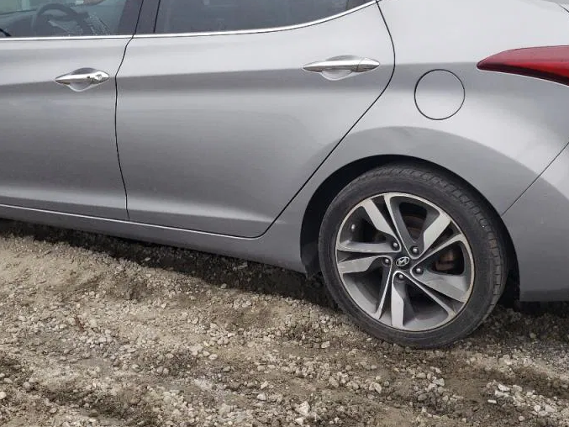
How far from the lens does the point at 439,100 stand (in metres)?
3.07

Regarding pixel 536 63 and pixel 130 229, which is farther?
pixel 130 229

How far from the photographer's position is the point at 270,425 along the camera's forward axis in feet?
9.68

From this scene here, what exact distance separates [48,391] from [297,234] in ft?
3.61

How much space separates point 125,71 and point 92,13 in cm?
42

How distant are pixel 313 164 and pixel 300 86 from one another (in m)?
0.30

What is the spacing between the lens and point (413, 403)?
3.06 metres

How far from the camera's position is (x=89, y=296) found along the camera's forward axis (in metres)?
3.94

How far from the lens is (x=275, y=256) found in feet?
11.7

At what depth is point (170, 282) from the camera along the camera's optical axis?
408cm

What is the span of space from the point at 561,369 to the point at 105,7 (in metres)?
2.44

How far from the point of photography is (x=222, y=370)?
3.30 meters

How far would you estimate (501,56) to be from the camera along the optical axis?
2.98 m

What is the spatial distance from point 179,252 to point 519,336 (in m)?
1.76

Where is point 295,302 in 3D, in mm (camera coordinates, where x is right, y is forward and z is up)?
(47, 3856, -386)

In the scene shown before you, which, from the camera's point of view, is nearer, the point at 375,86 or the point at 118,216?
the point at 375,86

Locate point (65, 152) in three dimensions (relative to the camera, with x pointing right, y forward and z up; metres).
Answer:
(-0.99, 3.92, 0.28)

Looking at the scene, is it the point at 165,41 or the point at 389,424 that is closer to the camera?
the point at 389,424

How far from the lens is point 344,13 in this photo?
3290 millimetres

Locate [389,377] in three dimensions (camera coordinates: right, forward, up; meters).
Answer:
(0.38, 3.22, -0.59)

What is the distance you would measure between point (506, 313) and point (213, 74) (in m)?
1.56
